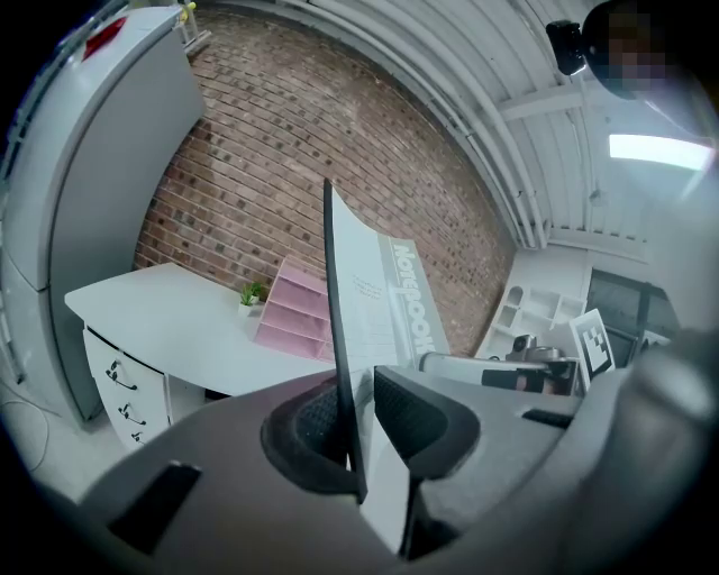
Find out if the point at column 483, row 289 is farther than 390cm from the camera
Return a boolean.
false
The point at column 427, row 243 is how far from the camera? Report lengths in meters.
1.166m
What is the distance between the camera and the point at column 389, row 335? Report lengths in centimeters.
13.6cm
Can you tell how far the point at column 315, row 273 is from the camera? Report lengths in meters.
0.886m
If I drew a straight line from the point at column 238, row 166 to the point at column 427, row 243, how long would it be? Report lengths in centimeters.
122.4cm
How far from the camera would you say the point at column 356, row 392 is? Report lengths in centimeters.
9.4cm
